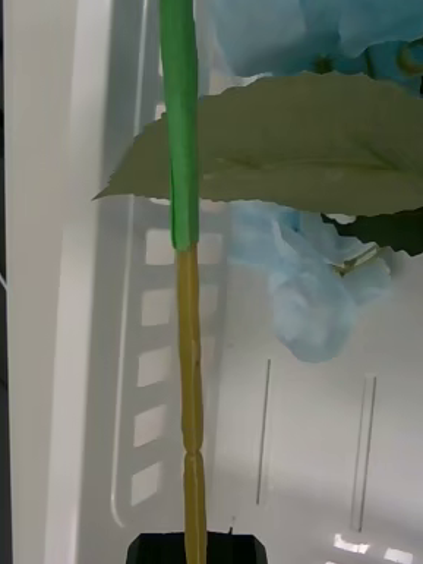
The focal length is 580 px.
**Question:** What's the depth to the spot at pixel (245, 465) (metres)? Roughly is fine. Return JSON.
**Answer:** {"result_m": 0.29}

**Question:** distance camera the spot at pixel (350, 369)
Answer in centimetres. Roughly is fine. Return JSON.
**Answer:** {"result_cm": 27}

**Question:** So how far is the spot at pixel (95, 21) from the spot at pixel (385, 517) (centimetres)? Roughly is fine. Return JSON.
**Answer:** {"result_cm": 25}

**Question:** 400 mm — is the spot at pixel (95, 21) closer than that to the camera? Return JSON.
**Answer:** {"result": true}

